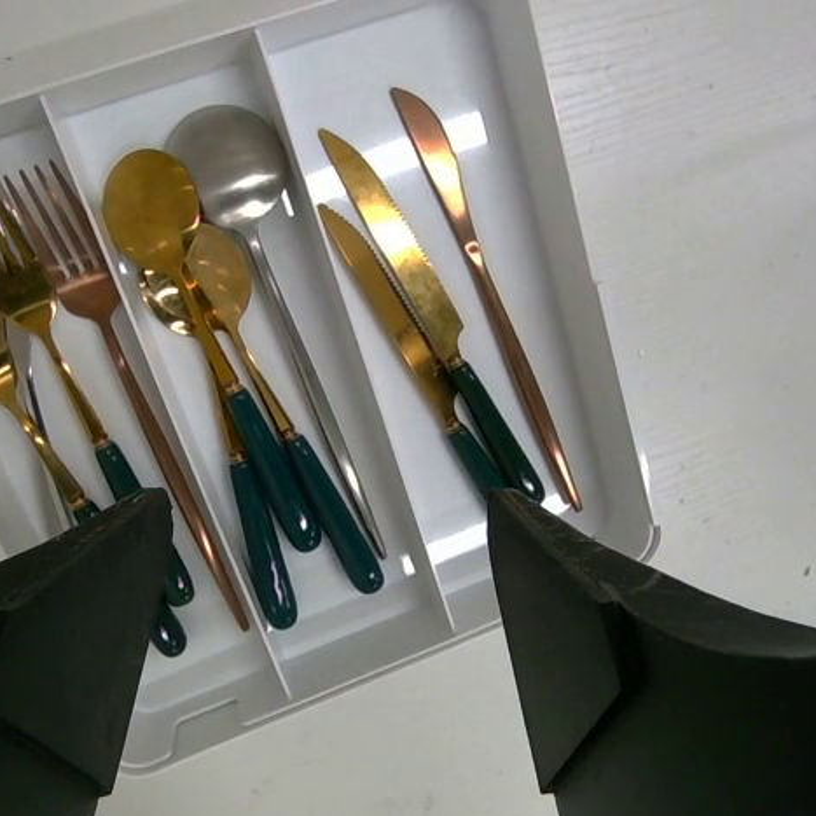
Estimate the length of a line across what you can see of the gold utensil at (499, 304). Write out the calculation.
Physical span ~ 19.5 cm
Endpoints: (408, 91), (574, 478)
Span in pixels = sqrt((574 - 408)**2 + (478 - 91)**2) = 421 px
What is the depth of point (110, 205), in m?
0.271
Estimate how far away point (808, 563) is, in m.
0.386
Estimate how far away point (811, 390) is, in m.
0.361
